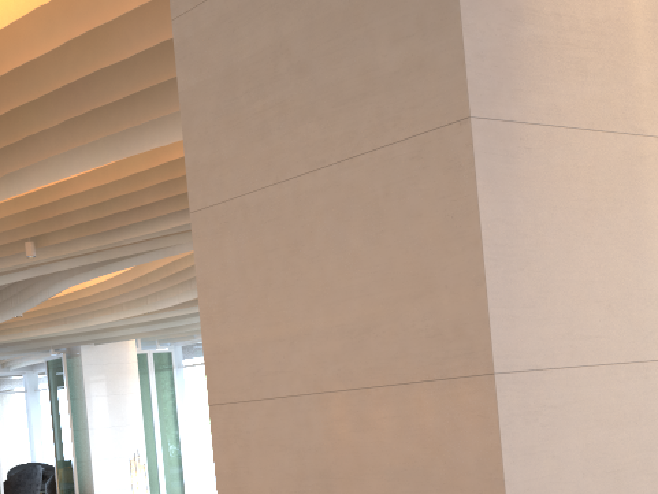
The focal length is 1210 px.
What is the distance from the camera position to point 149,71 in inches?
267

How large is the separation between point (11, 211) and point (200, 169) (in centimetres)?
746

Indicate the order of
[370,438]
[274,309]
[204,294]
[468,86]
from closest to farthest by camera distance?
[468,86], [370,438], [274,309], [204,294]

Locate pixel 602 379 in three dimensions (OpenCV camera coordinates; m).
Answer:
(0.72, 0.35, 3.20)

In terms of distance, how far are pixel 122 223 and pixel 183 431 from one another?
605 inches

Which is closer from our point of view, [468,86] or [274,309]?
[468,86]

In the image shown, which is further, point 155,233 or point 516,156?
point 155,233

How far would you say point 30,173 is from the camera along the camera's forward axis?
27.4 feet

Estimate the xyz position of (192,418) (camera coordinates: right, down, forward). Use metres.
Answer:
(-2.89, 3.59, 25.33)

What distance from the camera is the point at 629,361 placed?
10.8 ft

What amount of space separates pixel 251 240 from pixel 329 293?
400mm

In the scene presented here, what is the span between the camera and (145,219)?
10475 mm

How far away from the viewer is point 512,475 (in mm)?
2930

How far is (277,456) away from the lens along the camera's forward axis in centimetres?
360

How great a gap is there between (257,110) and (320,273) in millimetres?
563

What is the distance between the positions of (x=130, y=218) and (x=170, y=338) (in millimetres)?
14745

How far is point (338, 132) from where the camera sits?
11.2ft

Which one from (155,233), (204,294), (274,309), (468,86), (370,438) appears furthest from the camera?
(155,233)

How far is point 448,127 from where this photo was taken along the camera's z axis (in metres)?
3.08

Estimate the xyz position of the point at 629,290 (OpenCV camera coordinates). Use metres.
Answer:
(0.82, 0.12, 3.33)

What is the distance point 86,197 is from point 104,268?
2.81 m

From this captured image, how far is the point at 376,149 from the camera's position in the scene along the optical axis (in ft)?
10.8

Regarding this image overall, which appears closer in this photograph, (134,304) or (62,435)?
(134,304)
